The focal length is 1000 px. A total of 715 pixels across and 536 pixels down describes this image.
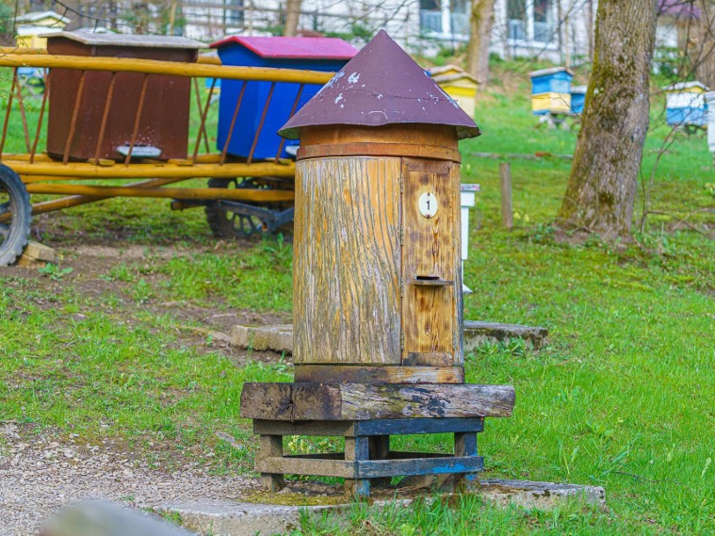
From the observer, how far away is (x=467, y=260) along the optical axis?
36.5 ft

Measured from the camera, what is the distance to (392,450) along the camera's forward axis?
5365 mm

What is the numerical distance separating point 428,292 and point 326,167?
74cm

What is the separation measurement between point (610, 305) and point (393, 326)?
5.51m

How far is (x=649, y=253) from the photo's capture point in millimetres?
11392

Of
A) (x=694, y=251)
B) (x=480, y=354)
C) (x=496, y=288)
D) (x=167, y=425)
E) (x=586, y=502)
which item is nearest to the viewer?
(x=586, y=502)

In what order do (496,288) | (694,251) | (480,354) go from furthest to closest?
1. (694,251)
2. (496,288)
3. (480,354)

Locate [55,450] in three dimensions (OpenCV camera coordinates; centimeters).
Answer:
(-165, 100, 549)

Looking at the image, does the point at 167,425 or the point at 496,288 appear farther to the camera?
the point at 496,288

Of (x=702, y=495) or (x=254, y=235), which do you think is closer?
(x=702, y=495)

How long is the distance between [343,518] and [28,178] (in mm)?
6860

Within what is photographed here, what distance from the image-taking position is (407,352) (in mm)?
4470

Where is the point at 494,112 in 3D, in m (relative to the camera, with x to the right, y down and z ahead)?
(3.94, -4.48, 28.83)

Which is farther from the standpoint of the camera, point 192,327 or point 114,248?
point 114,248

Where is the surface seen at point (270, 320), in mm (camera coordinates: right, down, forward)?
(-745, 454, 8631)

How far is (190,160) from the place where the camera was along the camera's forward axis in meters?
10.3

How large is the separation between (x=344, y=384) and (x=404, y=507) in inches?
22.9

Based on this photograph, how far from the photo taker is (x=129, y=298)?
8.82m

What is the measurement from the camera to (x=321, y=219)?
4.56 meters

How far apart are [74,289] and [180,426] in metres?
3.13

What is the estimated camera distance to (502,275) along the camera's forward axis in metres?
10.5

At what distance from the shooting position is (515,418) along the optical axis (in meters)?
6.16

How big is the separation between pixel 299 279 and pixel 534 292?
5656 millimetres
